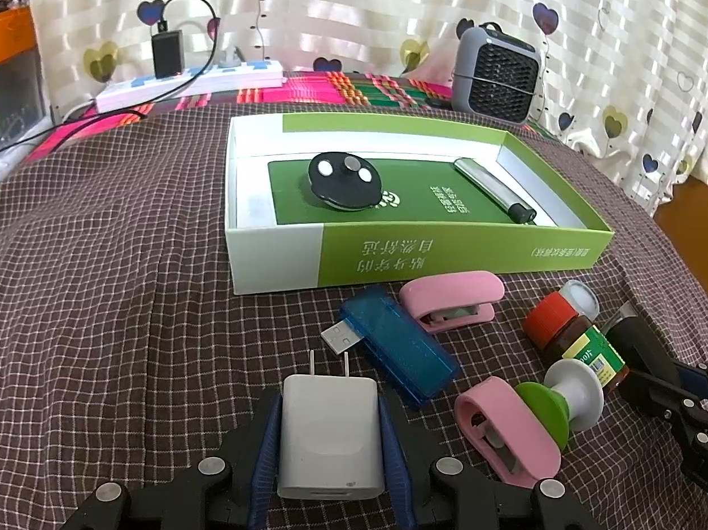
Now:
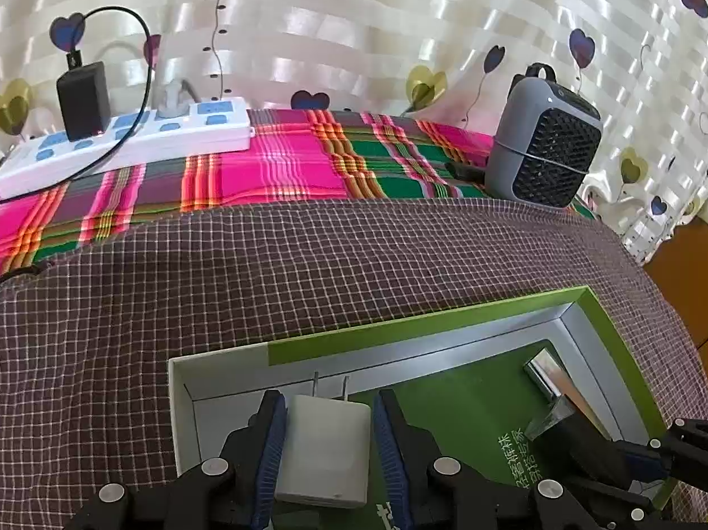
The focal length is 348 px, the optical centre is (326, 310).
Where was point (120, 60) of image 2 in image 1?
[190, 33]
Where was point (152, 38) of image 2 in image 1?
[213, 19]
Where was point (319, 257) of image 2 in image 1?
hidden
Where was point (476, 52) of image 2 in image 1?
[448, 23]
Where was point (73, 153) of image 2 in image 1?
[159, 83]
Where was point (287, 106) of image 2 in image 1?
[310, 69]
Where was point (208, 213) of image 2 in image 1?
[254, 103]
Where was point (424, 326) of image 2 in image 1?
[371, 121]
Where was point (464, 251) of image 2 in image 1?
hidden
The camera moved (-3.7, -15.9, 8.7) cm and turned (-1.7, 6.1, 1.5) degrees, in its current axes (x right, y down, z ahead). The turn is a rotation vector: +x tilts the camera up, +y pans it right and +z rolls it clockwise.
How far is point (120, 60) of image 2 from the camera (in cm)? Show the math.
Match in image 1: (190, 33)
Lens distortion: too large to triangulate
Depth by eye ≈ 24.6 cm
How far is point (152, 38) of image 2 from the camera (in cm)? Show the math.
Match in image 1: (213, 19)
Lens distortion: too large to triangulate
Depth by eye ≈ 23.2 cm
